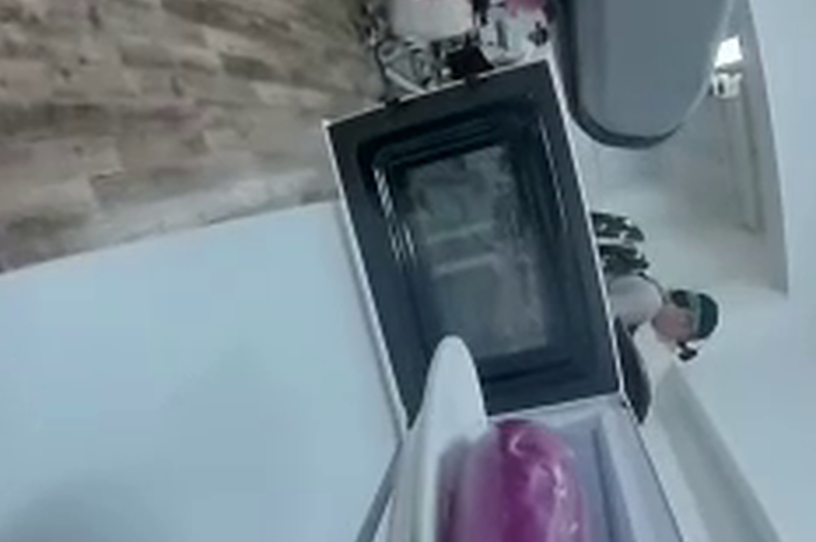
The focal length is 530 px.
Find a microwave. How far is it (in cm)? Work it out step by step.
Position in the image: (460, 187)
Edge pixels: (364, 277), (589, 225)
Size in pixels = sqrt((589 - 364)^2 + (277 - 225)^2) = 231 px
Real size ≈ 24.1 cm
Distance = focal length * real size / size in pixels = 530 * 24.1 / 231 = 55.3 cm
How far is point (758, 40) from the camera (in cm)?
206.9
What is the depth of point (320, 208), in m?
0.52
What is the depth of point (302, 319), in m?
0.44
